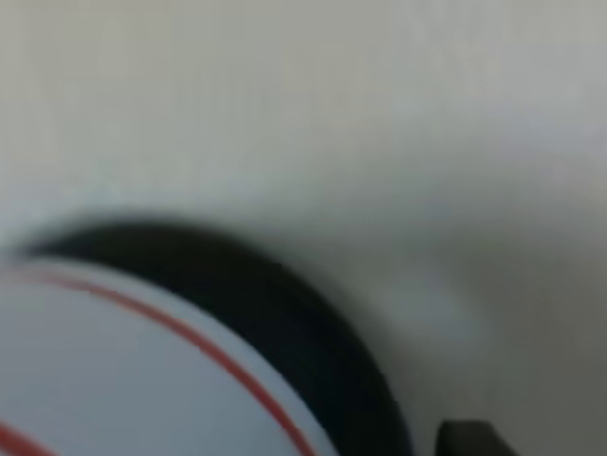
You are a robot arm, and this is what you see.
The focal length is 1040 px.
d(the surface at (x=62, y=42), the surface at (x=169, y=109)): 1.8 centimeters.
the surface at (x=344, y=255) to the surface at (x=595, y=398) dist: 4.3 centimeters.
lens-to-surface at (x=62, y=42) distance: 15.1 centimeters.
